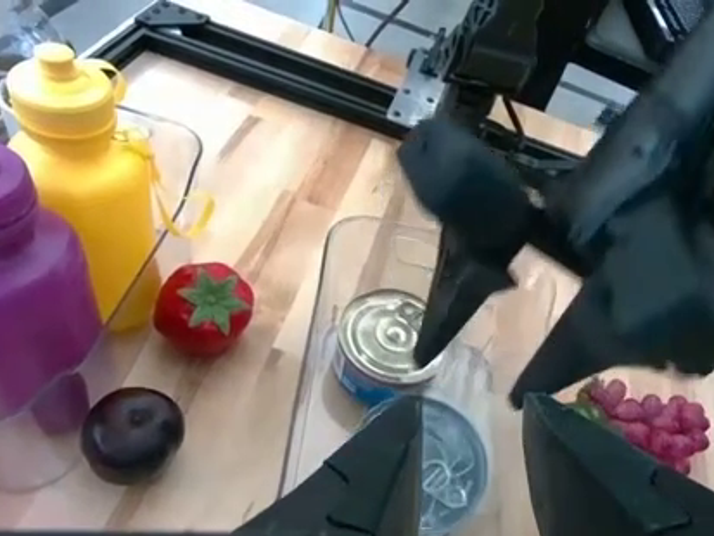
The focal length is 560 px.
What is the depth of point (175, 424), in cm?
33.9
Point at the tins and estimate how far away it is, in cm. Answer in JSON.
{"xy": [452, 464], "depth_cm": 34.6}
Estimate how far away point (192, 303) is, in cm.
37.5
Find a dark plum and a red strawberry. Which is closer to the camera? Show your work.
Dark plum: at (132, 433), depth ≈ 32.1 cm
Red strawberry: at (206, 306), depth ≈ 37.9 cm
Depths: 32.1 < 37.9
Closer to the camera: dark plum
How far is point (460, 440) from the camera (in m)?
0.359
